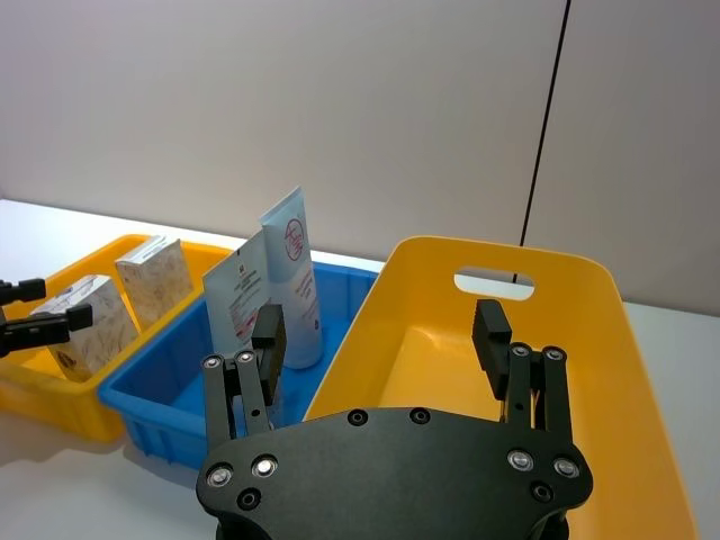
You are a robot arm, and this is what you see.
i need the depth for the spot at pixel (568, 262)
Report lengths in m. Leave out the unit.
0.385
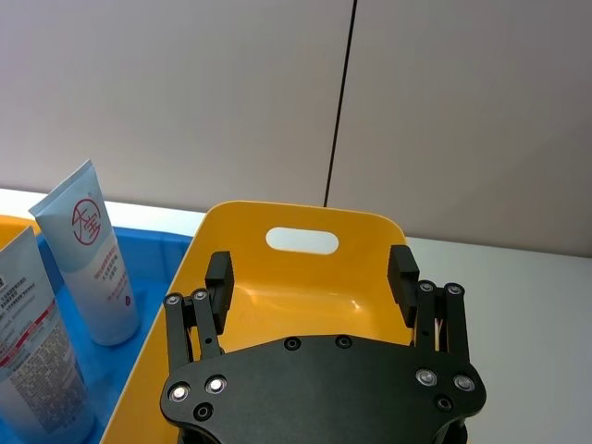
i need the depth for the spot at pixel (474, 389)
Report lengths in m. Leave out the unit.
0.104
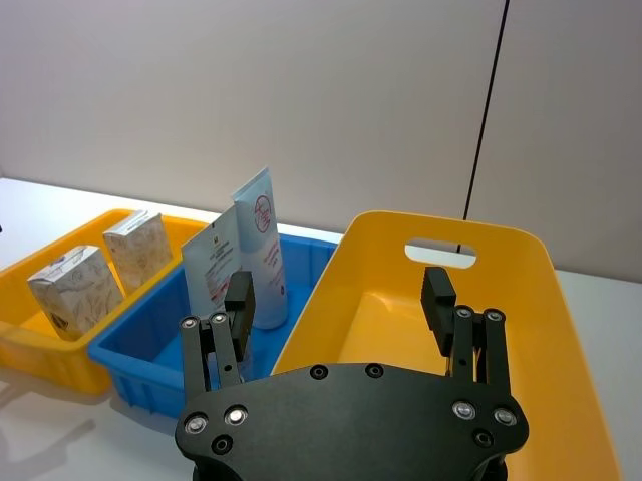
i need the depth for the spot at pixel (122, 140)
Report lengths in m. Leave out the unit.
0.666
